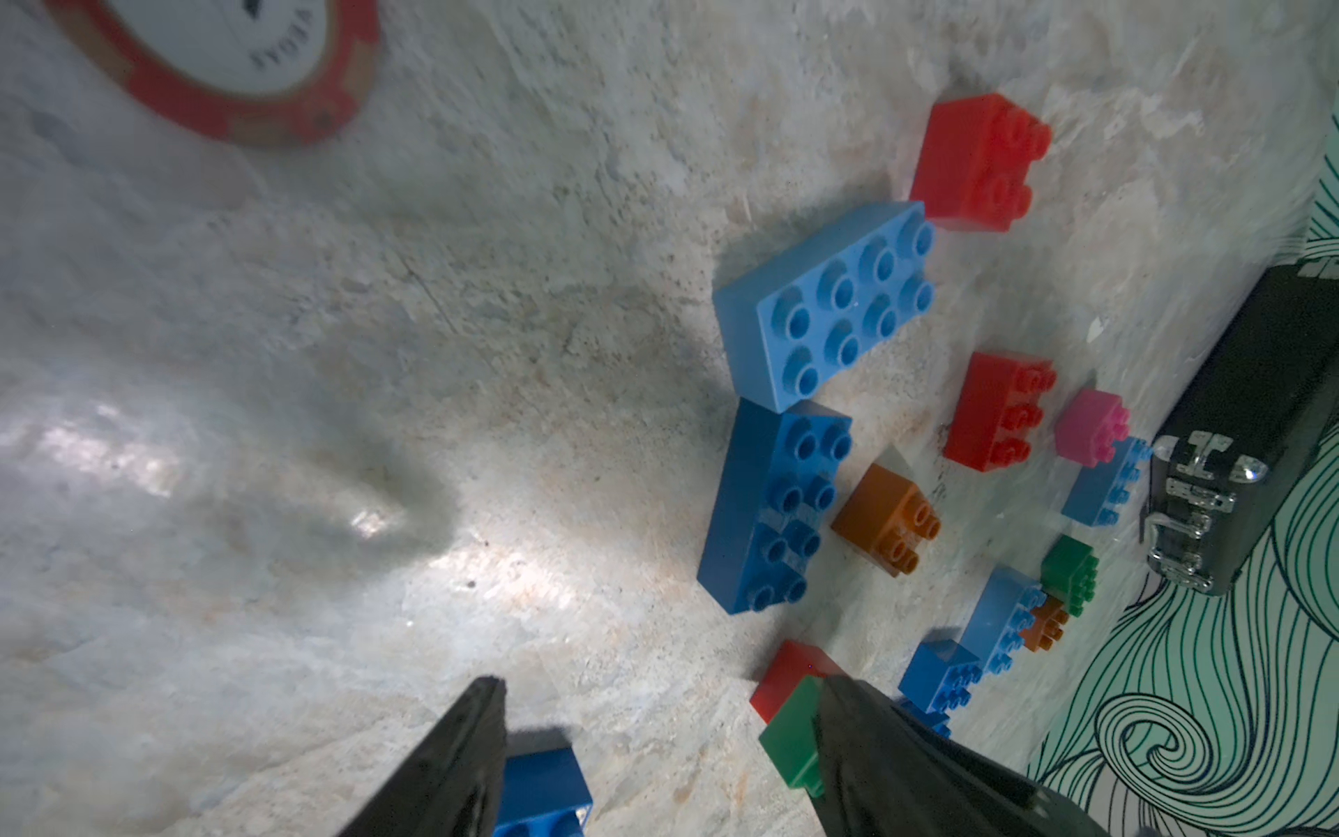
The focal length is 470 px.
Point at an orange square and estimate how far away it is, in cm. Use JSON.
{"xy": [884, 517], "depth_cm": 18.6}
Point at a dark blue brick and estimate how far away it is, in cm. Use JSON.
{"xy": [544, 789], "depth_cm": 14.3}
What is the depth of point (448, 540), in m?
0.114
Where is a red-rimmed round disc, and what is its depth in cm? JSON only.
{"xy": [216, 64], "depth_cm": 6.9}
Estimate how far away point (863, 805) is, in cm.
7.8
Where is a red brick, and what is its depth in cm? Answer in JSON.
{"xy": [787, 674], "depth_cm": 20.3}
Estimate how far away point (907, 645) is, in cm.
28.5
